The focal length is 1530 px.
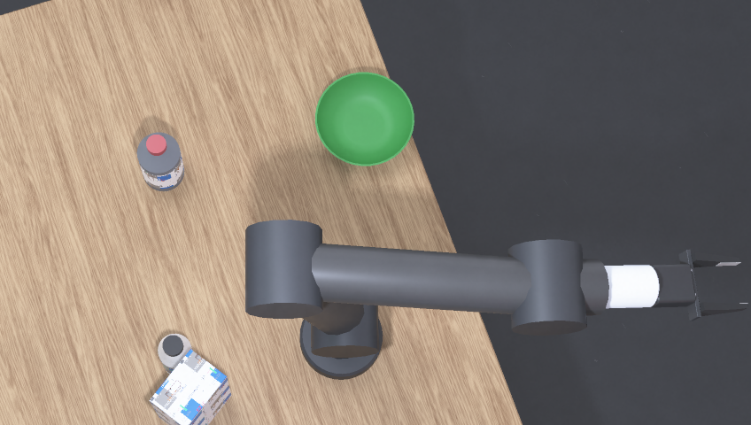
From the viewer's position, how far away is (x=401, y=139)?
2449 millimetres

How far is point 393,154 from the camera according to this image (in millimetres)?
2429

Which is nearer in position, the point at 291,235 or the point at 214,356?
the point at 291,235

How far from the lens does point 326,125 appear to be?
245.5cm

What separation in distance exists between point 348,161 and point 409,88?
106.5 cm

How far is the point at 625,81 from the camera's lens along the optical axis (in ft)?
11.448

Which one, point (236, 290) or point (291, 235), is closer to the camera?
point (291, 235)

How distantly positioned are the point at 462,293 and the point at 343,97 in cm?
63.9

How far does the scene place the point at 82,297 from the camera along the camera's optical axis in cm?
237.6

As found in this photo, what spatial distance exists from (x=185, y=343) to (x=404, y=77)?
1.348m

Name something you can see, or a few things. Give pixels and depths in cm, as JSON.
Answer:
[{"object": "box", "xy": [191, 392], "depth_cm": 217.1}, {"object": "bowl", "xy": [364, 119], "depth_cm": 247.6}]

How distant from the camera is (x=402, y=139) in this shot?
2447 millimetres

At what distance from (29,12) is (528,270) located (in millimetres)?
1022

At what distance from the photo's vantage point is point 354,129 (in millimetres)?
2470

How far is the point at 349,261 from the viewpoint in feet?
6.258

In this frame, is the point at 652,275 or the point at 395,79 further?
the point at 395,79

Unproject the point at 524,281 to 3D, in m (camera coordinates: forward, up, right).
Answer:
(1.938, -0.087, 0.189)

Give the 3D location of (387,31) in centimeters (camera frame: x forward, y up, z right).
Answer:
(349.2, 41.4, 2.7)
